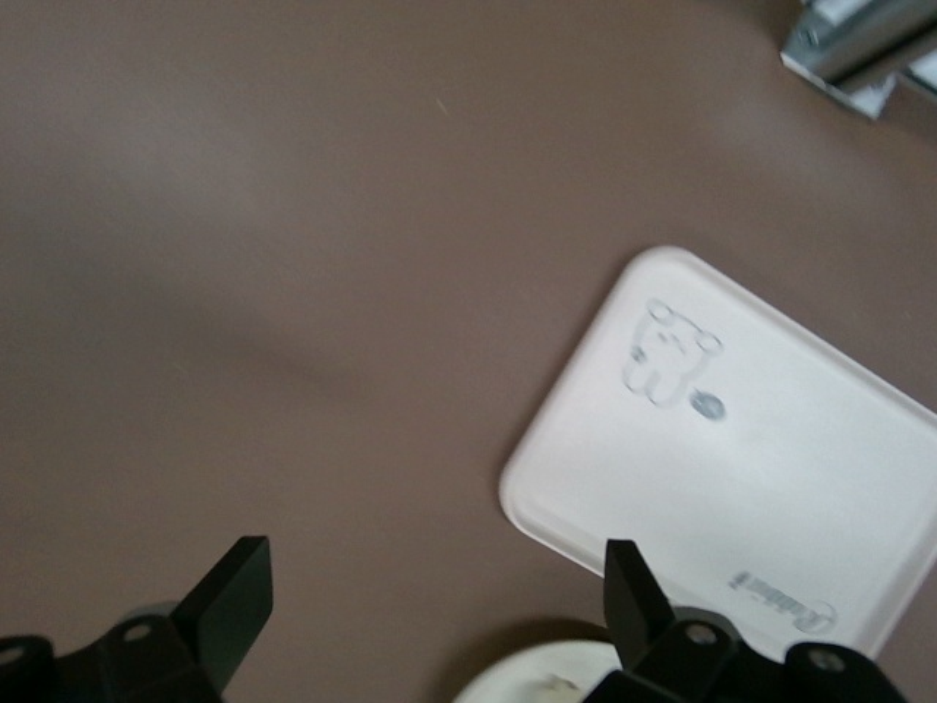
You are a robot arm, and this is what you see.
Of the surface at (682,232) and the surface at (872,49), the surface at (682,232) is lower.
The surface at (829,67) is 1.9 cm above the table.
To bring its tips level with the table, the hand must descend 21.7 cm.
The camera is 37.7 cm above the table.
